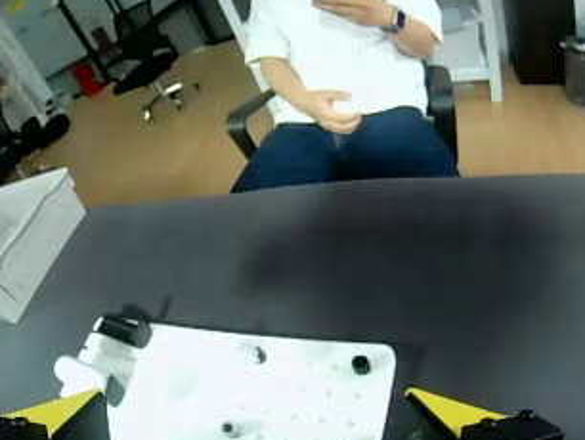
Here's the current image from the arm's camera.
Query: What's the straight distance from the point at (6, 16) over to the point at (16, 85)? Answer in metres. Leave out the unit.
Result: 0.98
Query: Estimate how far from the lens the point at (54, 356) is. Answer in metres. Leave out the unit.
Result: 0.38
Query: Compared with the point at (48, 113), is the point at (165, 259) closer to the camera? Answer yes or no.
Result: yes
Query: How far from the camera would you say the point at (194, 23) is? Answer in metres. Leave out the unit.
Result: 3.67
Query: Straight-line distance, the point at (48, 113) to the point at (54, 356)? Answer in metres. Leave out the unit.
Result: 4.57
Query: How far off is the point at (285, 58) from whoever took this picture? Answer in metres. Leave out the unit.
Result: 1.03
